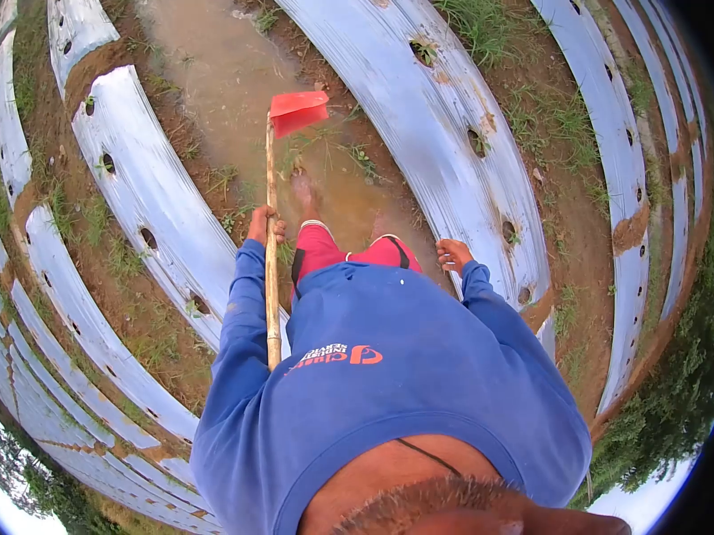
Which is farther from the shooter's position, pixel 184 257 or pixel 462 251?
pixel 184 257

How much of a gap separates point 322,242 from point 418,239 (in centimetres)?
69.8

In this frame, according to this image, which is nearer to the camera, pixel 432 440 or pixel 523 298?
pixel 432 440

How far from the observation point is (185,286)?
112.7cm

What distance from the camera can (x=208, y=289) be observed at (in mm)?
1130

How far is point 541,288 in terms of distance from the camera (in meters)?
1.333

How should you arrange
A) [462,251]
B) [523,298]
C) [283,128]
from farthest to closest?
[523,298] → [283,128] → [462,251]

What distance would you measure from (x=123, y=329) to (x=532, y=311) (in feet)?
9.003

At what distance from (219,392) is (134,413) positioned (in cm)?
270.0

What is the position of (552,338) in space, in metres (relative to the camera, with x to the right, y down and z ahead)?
(1.394, 0.503, 1.527)

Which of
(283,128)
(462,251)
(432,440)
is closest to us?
(432,440)

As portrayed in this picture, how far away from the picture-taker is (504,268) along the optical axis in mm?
1234

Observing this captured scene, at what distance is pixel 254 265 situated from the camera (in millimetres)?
521

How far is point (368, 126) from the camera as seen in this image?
108.2 centimetres

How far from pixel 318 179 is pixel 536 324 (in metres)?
1.560

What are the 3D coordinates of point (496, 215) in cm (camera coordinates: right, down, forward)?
(65.0, -23.3, 113.6)

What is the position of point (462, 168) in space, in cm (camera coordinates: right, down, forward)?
(44.8, -40.5, 103.1)

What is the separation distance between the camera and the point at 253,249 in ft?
1.742

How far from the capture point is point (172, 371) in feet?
5.075

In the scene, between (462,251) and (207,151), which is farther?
(207,151)

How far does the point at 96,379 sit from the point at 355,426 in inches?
122.93

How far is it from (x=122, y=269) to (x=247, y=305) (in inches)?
55.89

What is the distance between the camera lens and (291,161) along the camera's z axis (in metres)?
1.123
